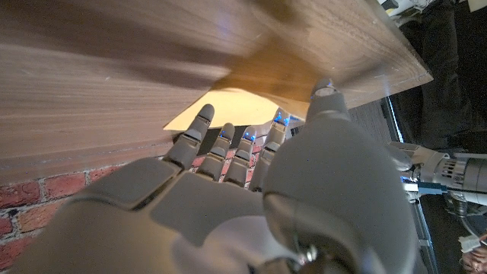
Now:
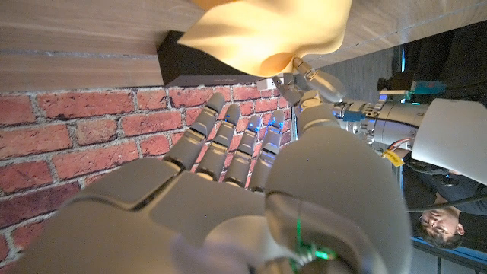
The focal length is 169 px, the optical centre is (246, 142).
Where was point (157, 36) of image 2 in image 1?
[172, 135]
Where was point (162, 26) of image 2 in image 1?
[175, 132]
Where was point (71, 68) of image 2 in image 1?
[118, 155]
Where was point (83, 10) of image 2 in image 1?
[135, 136]
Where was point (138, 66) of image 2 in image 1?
[160, 147]
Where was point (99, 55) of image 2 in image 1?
[137, 147]
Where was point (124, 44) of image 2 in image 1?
[153, 141]
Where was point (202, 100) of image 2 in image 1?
hidden
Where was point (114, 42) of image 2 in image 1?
[147, 141]
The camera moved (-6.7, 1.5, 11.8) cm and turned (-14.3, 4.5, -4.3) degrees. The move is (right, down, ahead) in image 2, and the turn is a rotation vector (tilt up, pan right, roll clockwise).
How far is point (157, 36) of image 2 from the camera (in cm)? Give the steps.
In image 1: (172, 135)
Lens distortion: small, but non-square pixels can throw off triangulation
Depth by eye ~ 23.4 cm
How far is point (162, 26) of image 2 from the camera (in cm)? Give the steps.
In image 1: (175, 132)
Lens distortion: small, but non-square pixels can throw off triangulation
Depth by eye ~ 21.1 cm
